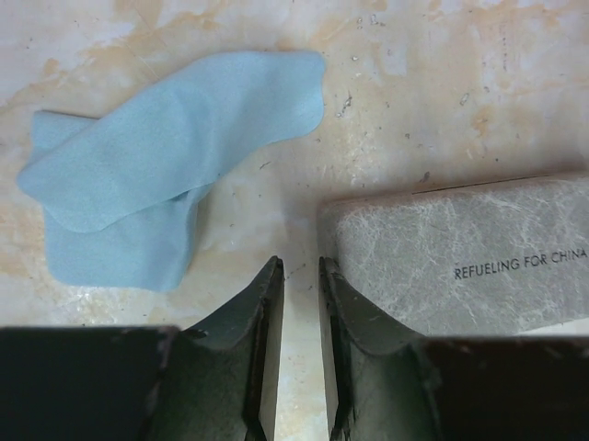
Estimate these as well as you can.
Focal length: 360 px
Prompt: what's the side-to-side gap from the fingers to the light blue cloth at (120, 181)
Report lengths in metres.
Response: About 0.073 metres left.

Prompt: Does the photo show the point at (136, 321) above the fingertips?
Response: No.

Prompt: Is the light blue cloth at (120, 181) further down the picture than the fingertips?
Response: No.

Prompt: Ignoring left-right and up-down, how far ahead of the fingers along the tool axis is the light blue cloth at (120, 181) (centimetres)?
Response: I'd say 2.2 centimetres.

